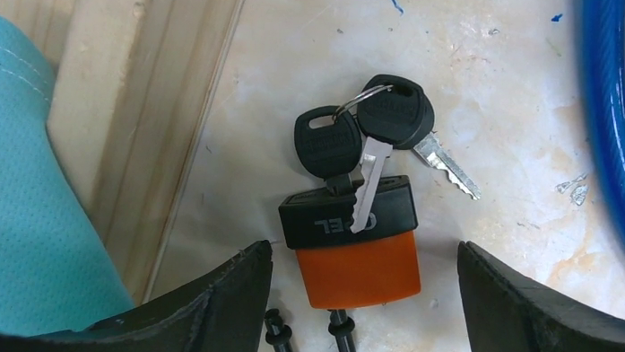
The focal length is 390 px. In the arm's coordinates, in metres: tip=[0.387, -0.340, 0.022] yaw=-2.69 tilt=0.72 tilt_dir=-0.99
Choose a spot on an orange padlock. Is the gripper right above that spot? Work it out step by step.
Orange padlock: at (359, 264)
Spot straight below the gripper: (364, 252)
Error right in the image: about 0.000 m
Error up in the image: about 0.001 m
Image right, in the arm's axes = (cos(yaw), sin(yaw)) = (cos(-2.69), sin(-2.69)) = (-0.900, -0.436)
Image up, in the arm's axes = (-sin(yaw), cos(yaw)) = (0.436, -0.900)
Move = error right * image right + error up * image up = 0.000 * (-0.900, -0.436) + 0.001 * (0.436, -0.900) = (0.000, -0.001) m
New position = tip + move = (0.387, -0.340) + (0.000, -0.001) = (0.387, -0.341) m
Length of the move = sqrt(0.000^2 + (-0.001)^2) = 0.001 m
Lined up (within 0.02 m)? 0.001 < 0.02, so yes
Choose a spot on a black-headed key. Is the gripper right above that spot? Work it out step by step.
Black-headed key: at (326, 147)
Spot straight below the gripper: (364, 252)
Error right in the image: about -0.010 m
Error up in the image: about 0.041 m
Image right, in the arm's axes = (cos(yaw), sin(yaw)) = (cos(-2.69), sin(-2.69)) = (-0.900, -0.436)
Image up, in the arm's axes = (-sin(yaw), cos(yaw)) = (0.436, -0.900)
Move = error right * image right + error up * image up = -0.010 * (-0.900, -0.436) + 0.041 * (0.436, -0.900) = (0.027, -0.033) m
New position = tip + move = (0.387, -0.340) + (0.027, -0.033) = (0.414, -0.373) m
Length of the move = sqrt(0.027^2 + (-0.033)^2) = 0.043 m
Lined up (within 0.02 m)? 0.043 >= 0.02, so no
